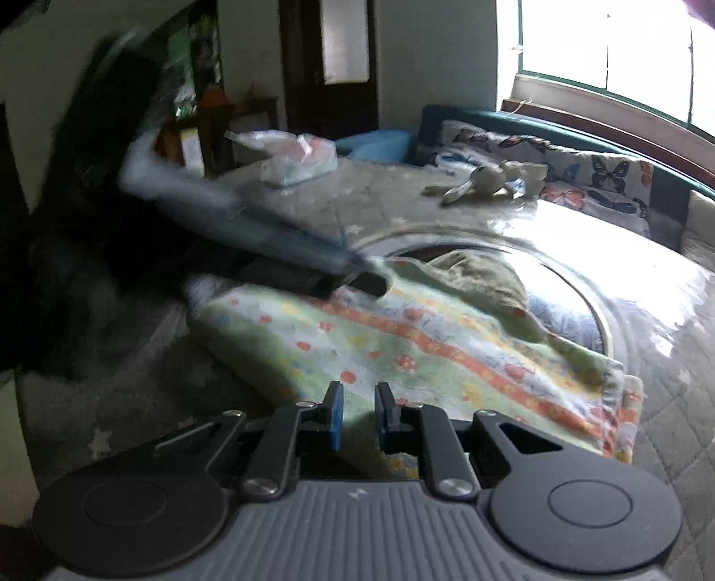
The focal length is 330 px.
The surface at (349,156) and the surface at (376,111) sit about 35.5 in from each other.
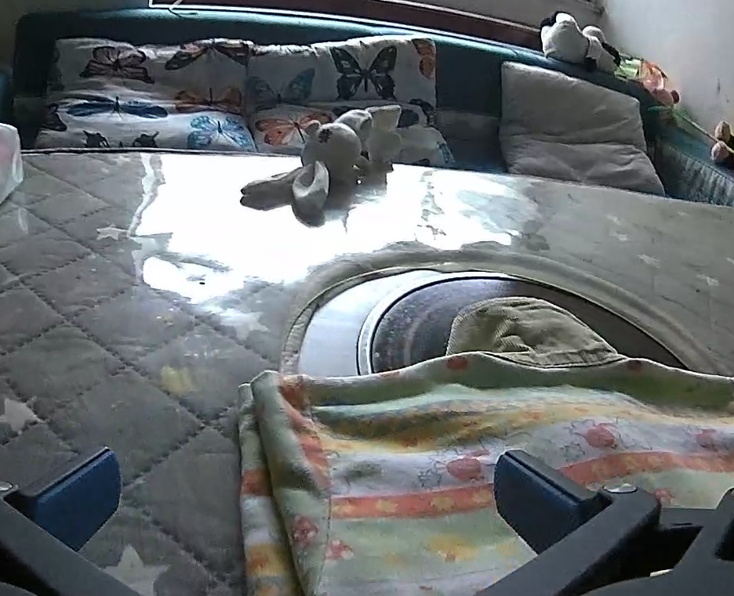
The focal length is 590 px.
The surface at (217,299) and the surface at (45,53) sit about 62.3 in from each other.
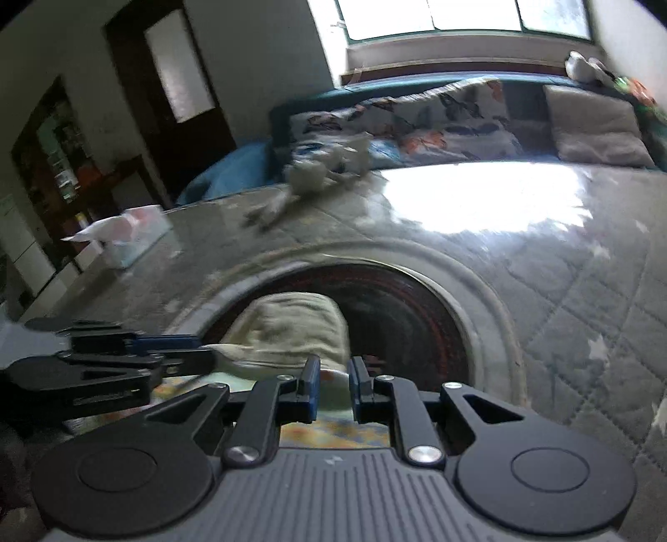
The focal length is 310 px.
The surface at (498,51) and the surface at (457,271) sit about 90.5 in from each other.
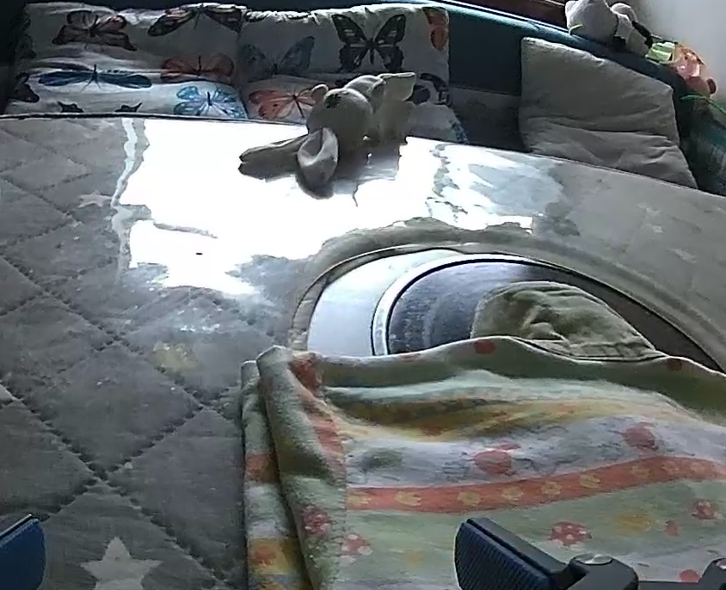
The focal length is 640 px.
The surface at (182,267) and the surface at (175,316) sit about 1.8 in from each other.
